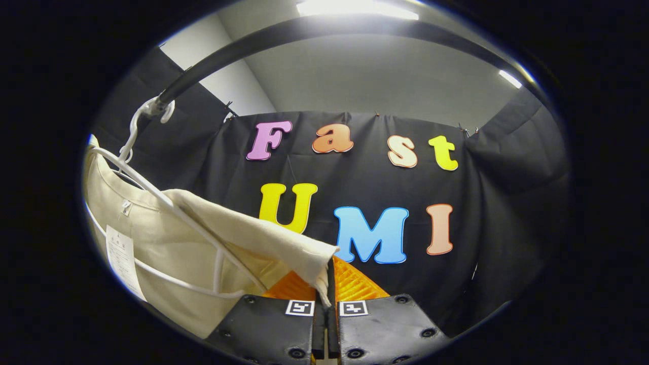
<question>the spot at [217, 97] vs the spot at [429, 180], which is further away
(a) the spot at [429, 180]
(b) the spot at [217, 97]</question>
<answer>b</answer>
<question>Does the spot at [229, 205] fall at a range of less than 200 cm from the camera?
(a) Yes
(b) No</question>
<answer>a</answer>
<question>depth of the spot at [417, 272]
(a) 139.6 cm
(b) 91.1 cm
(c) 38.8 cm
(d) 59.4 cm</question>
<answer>d</answer>
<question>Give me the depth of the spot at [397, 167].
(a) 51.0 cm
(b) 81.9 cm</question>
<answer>b</answer>
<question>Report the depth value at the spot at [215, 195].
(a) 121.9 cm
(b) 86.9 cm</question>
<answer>b</answer>
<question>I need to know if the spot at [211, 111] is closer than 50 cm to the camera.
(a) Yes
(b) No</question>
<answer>b</answer>
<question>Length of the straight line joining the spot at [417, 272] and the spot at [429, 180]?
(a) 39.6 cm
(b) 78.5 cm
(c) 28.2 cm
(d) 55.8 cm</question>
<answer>d</answer>
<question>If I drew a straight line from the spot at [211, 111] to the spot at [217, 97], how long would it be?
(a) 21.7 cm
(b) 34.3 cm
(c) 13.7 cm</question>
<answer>a</answer>
